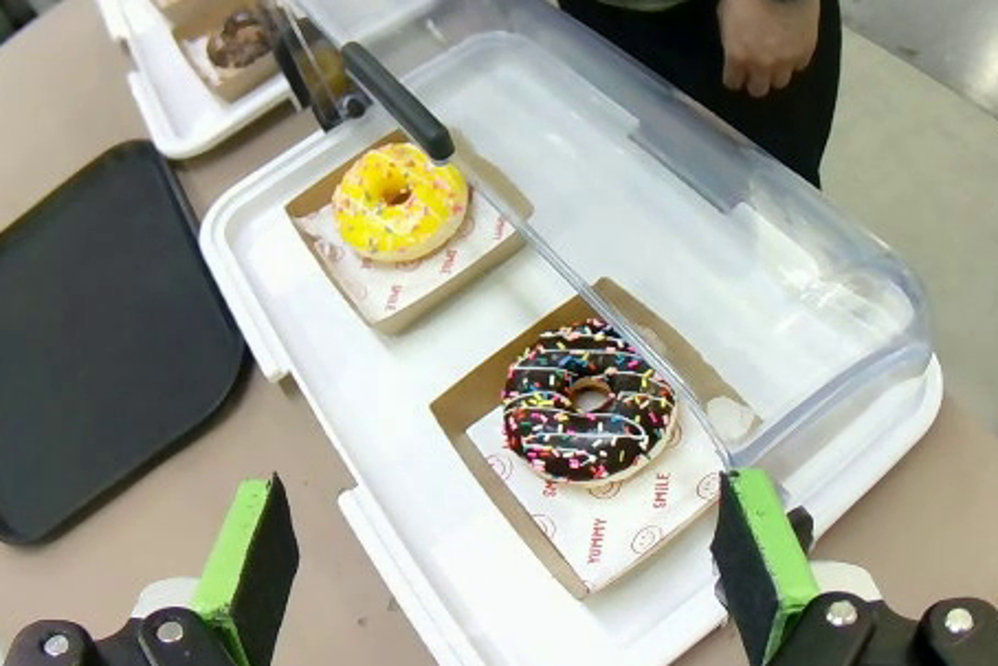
Width of the sprinkled donut at column 601, row 445 please.
Answer:
3.5 in
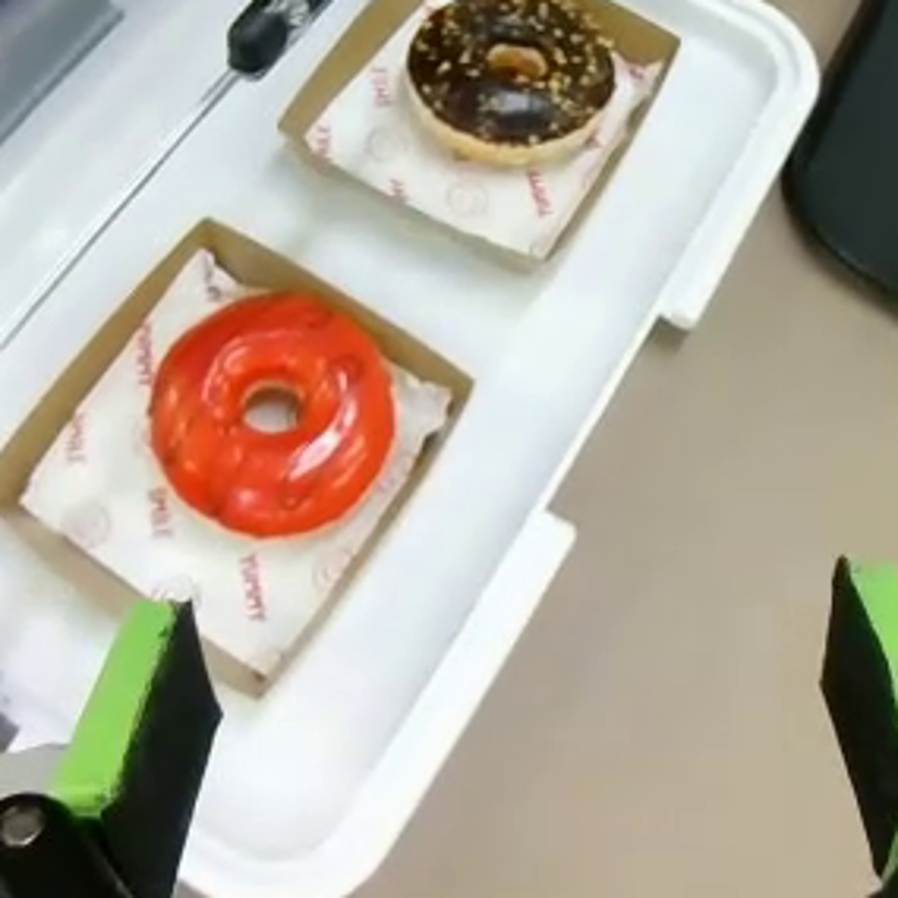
Width of the red-glazed donut at column 263, row 483 please.
Answer:
3.5 in
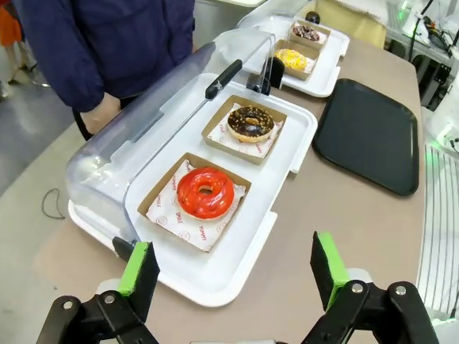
Width of the chocolate donut at column 249, row 122 please.
Answer:
3.6 in
